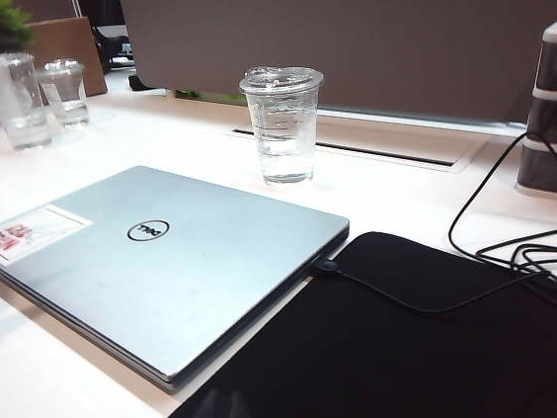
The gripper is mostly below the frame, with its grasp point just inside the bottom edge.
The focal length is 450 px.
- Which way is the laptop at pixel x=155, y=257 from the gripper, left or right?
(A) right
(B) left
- (B)
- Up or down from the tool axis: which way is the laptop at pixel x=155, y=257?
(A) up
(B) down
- (B)
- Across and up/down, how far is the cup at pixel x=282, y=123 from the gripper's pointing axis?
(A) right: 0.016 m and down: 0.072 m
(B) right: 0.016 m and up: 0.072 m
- (A)
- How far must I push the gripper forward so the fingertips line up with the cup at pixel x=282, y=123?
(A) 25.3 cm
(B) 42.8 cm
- (B)
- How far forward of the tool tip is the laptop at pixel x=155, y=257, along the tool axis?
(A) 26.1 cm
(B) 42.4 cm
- (A)
